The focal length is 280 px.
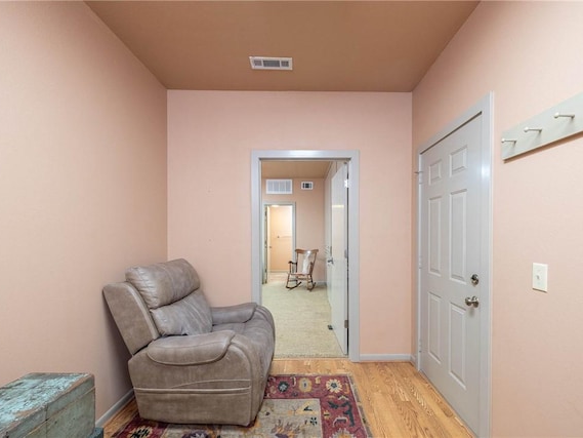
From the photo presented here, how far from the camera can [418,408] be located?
6.52 ft

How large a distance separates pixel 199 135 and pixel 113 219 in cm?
120

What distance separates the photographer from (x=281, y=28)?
6.14 feet

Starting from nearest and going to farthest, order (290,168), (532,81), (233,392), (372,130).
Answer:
(532,81), (233,392), (372,130), (290,168)

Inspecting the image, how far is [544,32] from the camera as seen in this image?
1.22 m

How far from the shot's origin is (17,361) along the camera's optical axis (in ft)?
4.28

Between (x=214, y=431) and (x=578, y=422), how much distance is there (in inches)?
73.5

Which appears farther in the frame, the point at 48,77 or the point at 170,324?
the point at 170,324

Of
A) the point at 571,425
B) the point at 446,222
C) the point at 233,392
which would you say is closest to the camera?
the point at 571,425

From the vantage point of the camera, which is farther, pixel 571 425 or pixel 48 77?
pixel 48 77

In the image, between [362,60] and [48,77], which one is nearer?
[48,77]

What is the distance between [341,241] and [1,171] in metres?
2.59

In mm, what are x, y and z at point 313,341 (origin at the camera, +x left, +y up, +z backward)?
(-254, -1418, -3223)

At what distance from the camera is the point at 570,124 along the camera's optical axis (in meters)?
1.07

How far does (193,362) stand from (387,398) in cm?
148

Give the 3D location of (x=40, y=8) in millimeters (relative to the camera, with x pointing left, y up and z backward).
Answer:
(1265, 1060, -1422)

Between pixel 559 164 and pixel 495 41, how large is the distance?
87 cm

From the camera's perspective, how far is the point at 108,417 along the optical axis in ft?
6.23

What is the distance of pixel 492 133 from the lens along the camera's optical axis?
155 cm

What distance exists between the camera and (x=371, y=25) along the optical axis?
6.00 ft

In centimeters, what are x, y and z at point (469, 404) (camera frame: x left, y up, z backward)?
(-115, -119, -177)

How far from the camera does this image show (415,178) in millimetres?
2641

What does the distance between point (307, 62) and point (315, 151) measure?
788 millimetres
